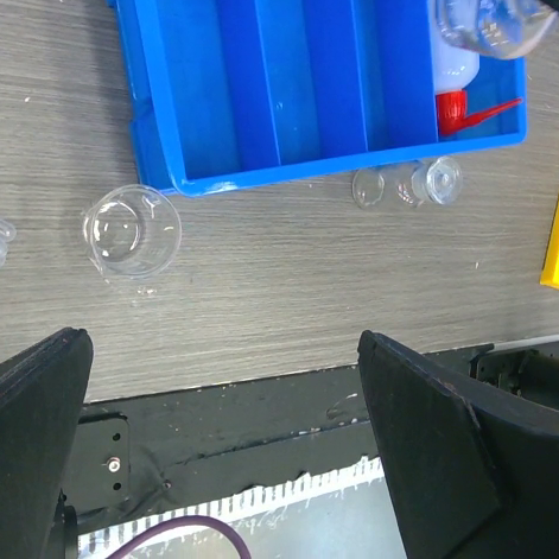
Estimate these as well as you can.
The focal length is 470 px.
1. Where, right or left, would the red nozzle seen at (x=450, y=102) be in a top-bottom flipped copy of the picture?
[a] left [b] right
b
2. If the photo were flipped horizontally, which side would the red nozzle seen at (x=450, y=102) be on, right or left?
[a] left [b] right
a
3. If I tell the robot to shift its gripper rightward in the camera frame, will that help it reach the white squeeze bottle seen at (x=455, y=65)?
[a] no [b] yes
b
